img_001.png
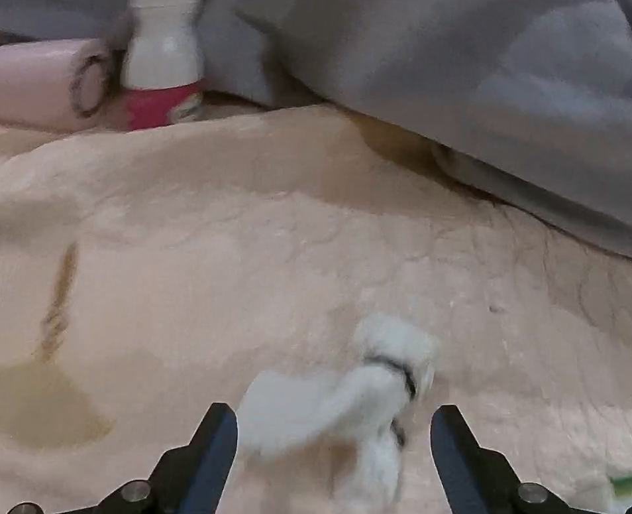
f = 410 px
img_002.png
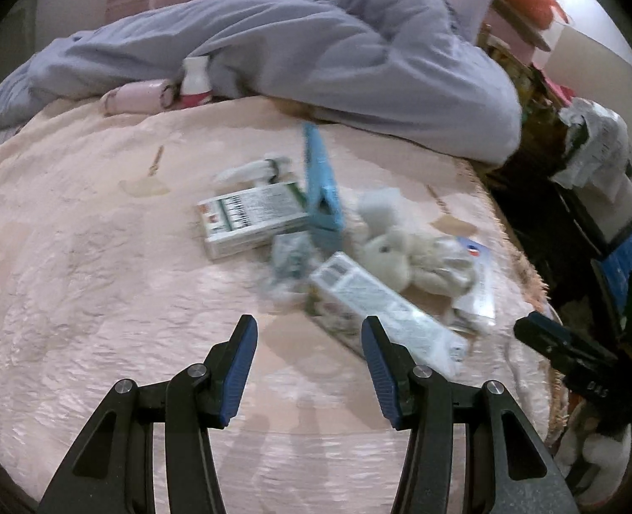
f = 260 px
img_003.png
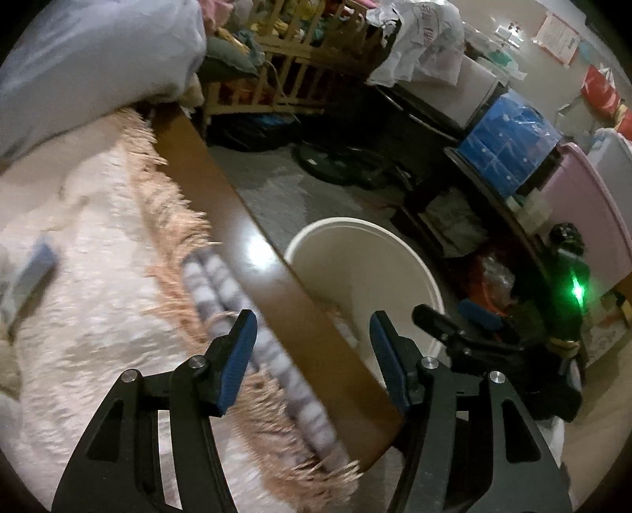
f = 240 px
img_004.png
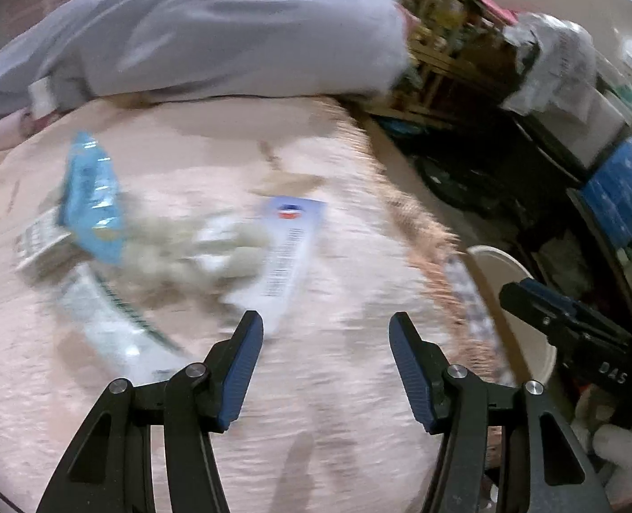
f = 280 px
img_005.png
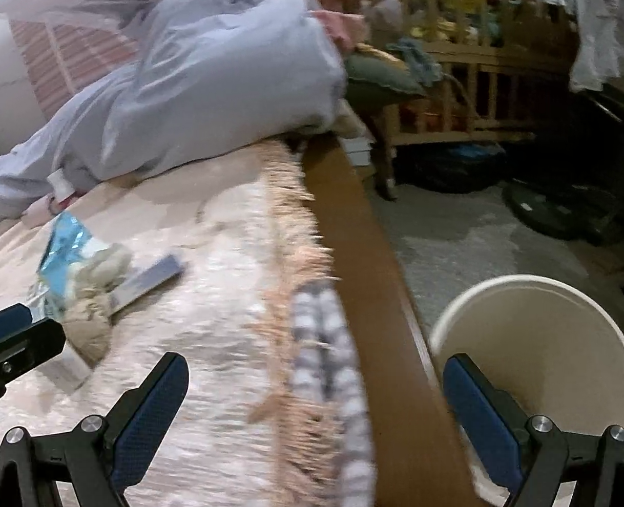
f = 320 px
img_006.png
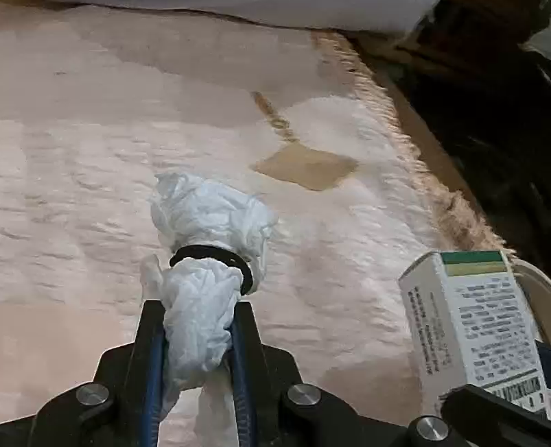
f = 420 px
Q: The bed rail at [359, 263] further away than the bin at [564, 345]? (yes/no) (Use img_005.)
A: no
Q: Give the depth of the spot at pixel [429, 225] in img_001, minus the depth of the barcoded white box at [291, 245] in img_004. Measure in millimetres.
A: 42
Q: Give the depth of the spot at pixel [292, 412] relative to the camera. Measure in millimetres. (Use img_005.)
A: 155
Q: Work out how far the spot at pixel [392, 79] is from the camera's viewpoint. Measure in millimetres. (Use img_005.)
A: 448
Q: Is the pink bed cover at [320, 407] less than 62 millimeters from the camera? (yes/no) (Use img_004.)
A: no
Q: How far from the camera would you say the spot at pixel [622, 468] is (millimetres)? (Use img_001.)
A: 156
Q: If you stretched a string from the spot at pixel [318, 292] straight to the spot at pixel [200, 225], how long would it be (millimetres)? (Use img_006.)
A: 120
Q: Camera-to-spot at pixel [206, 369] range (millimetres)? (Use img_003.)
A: 72
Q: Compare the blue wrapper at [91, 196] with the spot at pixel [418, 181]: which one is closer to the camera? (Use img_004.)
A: blue wrapper at [91, 196]
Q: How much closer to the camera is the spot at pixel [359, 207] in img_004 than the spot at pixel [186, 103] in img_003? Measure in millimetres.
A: 40
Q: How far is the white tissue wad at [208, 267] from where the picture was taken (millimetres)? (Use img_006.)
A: 109
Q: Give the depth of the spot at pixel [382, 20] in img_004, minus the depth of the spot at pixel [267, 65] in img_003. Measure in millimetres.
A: -459
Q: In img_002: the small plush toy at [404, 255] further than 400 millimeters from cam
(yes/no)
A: no
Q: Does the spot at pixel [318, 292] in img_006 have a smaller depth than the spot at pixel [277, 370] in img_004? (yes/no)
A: no
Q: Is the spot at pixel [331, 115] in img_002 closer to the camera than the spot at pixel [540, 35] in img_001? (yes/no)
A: no
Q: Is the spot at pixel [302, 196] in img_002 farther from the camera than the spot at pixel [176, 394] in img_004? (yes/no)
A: yes
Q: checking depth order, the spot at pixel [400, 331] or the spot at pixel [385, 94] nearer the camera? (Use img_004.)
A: spot at pixel [400, 331]
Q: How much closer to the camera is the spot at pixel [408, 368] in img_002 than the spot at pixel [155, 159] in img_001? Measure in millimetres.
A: 128
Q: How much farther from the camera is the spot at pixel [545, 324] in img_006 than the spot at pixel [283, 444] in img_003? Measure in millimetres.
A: 411
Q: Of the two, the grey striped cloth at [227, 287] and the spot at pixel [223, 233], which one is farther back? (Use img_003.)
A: spot at pixel [223, 233]
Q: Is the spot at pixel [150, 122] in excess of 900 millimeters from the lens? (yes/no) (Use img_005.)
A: no
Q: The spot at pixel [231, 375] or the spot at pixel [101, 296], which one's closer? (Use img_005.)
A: spot at pixel [231, 375]
